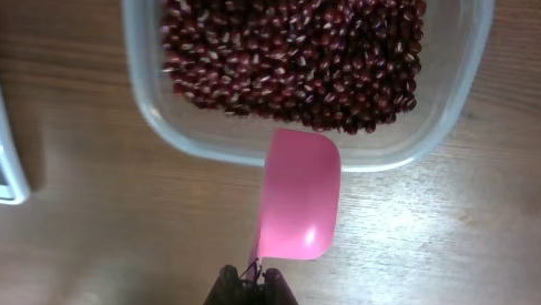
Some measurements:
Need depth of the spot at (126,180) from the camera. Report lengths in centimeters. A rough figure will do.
About 29 cm

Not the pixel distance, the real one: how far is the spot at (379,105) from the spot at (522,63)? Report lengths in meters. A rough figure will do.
About 0.11 m

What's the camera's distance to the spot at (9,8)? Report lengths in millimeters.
About 233 mm

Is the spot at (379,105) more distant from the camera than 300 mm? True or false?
False

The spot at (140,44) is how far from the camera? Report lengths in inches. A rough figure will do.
About 7 in

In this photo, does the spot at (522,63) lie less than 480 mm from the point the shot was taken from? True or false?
True

